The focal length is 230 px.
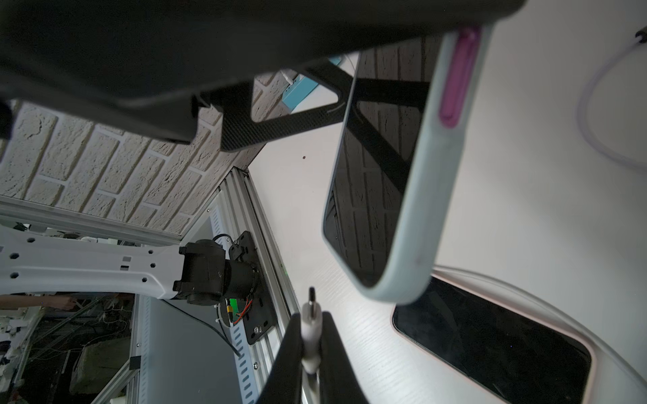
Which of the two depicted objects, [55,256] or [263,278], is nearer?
[55,256]

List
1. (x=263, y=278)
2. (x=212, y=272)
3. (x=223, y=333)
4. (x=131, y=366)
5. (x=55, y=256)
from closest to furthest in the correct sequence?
(x=55, y=256) < (x=212, y=272) < (x=263, y=278) < (x=223, y=333) < (x=131, y=366)

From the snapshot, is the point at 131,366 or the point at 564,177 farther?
the point at 131,366

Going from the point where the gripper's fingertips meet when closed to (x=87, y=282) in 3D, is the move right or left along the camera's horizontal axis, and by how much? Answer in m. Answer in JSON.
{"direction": "left", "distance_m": 0.262}

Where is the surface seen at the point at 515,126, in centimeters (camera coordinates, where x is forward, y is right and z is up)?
(26.3, 23.5, 7.8)

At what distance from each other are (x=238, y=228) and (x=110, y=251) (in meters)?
0.270

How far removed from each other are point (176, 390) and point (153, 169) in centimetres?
47.5

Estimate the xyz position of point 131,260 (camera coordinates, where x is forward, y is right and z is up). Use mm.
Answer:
(294, -236, -75)

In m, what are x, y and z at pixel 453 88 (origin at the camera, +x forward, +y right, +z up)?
(0.051, 0.031, 0.023)

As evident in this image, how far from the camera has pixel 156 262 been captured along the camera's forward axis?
0.312 metres

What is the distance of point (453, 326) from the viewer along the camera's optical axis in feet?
0.782

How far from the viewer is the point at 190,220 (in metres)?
0.708

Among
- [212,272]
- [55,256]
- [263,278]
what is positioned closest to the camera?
[55,256]

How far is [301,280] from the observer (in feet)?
1.262

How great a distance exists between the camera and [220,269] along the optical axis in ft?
1.221

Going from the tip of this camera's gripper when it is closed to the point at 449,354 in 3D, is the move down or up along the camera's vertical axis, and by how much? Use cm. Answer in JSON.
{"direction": "down", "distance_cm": 10.0}

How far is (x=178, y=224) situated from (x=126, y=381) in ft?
1.385

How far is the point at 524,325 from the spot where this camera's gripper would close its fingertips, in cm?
22.7

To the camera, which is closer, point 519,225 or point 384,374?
point 519,225

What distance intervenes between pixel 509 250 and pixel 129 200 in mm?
768

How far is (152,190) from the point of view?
23.45 inches

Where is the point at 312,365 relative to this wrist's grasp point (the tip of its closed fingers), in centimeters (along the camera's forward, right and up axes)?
(-2.6, -0.1, 0.3)

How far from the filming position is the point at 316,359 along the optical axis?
2.80 inches

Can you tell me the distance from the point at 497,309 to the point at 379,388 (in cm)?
15.5

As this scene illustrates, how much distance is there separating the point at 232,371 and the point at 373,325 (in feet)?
0.960

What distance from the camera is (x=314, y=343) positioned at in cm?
7.6

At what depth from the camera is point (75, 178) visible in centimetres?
50.6
